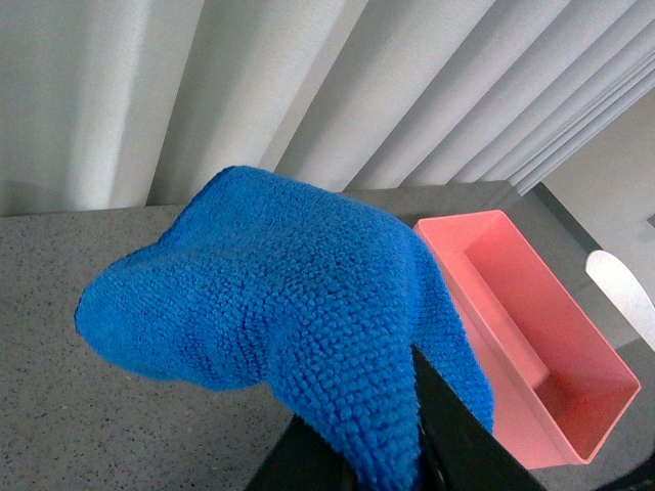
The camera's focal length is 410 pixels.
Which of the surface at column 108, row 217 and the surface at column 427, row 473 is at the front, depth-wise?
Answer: the surface at column 427, row 473
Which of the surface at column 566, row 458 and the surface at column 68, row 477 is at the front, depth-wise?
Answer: the surface at column 68, row 477
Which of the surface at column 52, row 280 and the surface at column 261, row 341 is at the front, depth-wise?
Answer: the surface at column 261, row 341
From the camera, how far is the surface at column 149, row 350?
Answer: around 106 mm
